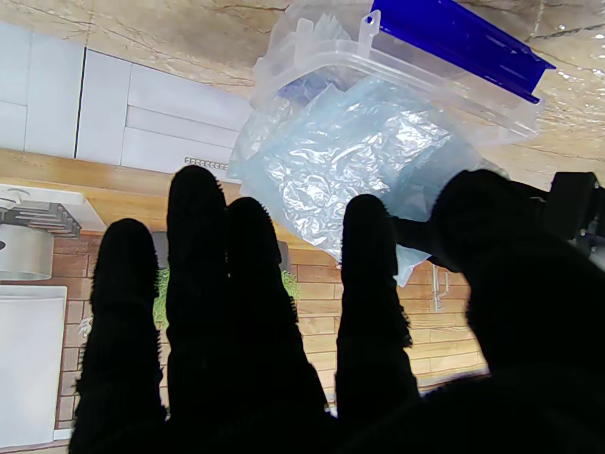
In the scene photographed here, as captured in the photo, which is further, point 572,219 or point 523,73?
point 523,73

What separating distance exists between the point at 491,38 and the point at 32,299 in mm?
502

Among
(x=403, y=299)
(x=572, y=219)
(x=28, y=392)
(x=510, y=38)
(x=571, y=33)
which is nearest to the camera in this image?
(x=572, y=219)

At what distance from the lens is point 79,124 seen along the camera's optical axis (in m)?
0.386

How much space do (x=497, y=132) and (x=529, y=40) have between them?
71 millimetres

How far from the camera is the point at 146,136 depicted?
1.407ft

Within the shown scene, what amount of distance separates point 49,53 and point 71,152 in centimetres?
10.9

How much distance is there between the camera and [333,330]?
583 mm

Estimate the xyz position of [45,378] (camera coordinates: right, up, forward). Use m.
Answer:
(-0.301, -0.178, 0.377)

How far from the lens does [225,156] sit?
1.608 feet

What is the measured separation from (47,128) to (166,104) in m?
0.139

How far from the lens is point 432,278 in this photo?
0.712 meters

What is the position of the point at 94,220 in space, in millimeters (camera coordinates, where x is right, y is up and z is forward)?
(-260, 8, 409)

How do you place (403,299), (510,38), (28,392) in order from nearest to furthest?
1. (510,38)
2. (28,392)
3. (403,299)

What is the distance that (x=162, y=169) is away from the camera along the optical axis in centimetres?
44.7

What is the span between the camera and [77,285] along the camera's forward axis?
1.307ft

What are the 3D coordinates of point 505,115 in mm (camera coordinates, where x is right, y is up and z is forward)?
(137, 76, 245)

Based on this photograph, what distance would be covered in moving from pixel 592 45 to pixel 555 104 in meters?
0.123

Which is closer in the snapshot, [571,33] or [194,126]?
[571,33]

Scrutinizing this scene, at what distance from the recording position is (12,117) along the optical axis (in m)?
0.351

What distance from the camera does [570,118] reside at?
1.338ft

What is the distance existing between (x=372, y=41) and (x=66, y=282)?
1.368 feet

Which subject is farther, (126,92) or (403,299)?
(403,299)
